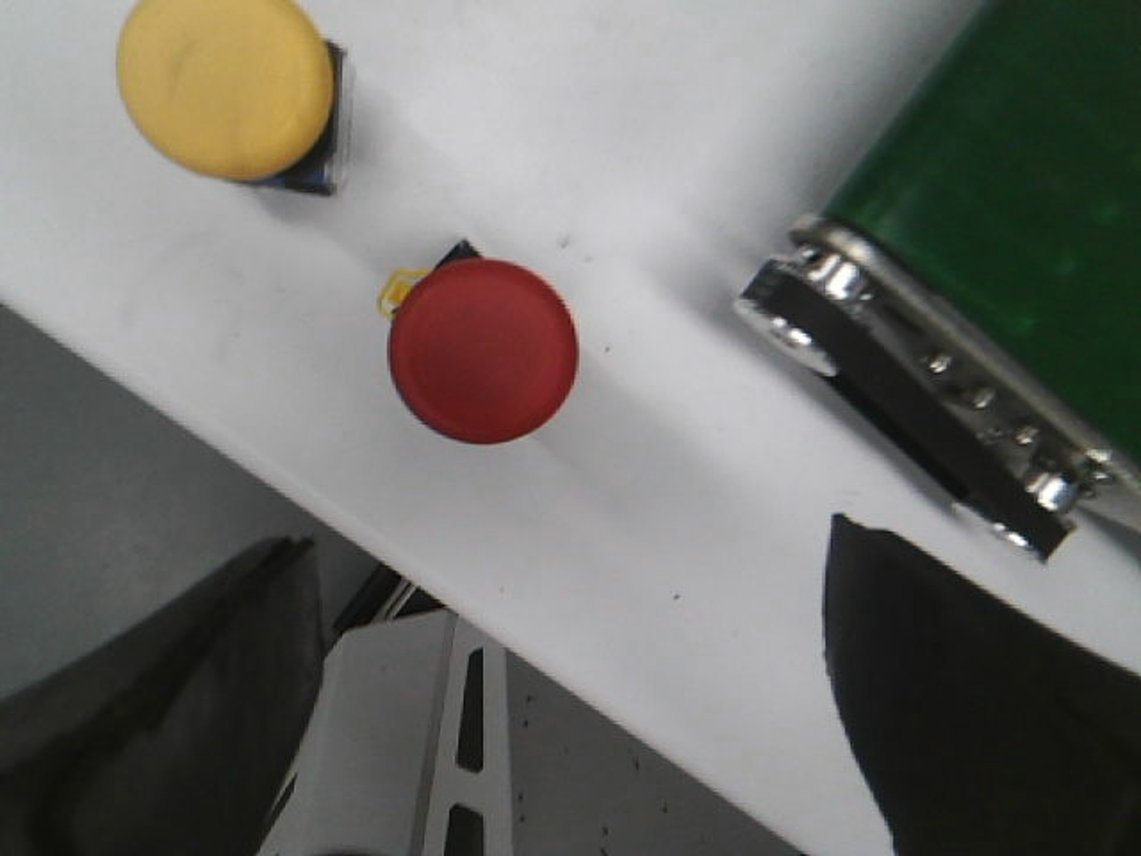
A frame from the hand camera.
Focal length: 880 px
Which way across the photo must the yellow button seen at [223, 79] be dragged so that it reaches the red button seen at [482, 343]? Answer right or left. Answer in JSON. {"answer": "right"}
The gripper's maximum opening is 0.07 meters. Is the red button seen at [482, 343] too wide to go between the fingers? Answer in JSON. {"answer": false}
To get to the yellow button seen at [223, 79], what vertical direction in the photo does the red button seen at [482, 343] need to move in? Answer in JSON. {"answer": "up"}
